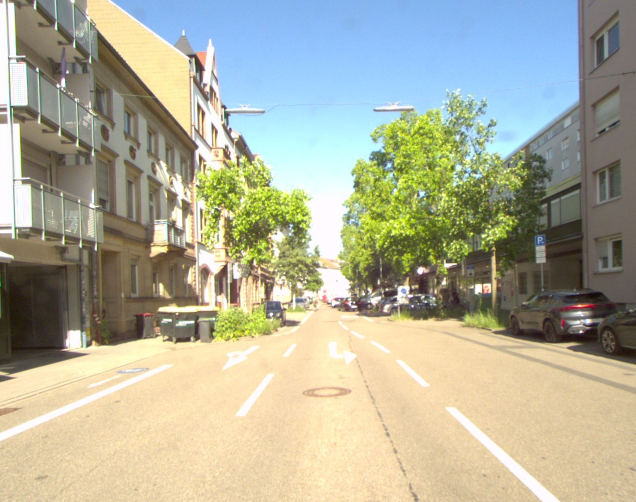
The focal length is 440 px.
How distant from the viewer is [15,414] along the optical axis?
707 cm

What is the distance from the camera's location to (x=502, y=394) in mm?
6928

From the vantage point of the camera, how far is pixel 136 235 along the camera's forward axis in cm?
1917

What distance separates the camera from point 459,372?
8.99 meters

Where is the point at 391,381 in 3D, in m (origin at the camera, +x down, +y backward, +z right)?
(2.50, -8.08, 1.40)

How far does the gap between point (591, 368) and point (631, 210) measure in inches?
370

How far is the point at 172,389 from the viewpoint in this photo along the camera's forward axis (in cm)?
843

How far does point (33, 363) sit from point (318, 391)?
901 cm

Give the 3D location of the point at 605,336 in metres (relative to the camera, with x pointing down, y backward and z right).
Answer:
(2.07, -10.31, 6.96)

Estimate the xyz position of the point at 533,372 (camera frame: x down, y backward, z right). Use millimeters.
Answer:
(2524, -8773, 4460)

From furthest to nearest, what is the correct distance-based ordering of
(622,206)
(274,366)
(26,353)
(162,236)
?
(162,236) > (622,206) > (26,353) > (274,366)

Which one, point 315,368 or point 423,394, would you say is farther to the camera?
point 315,368

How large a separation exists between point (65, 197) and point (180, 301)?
10909 millimetres

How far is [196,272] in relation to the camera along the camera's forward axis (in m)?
27.0

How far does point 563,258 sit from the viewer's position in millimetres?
25909

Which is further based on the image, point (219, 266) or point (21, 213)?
point (219, 266)

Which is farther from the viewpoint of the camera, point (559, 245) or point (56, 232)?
point (559, 245)

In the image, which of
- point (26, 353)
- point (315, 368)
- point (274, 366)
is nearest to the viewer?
point (315, 368)

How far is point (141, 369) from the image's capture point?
441 inches

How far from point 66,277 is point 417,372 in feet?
39.0

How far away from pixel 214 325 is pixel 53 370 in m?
7.18

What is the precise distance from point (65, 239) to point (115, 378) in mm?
4138

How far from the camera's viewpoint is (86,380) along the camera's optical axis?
9906 mm
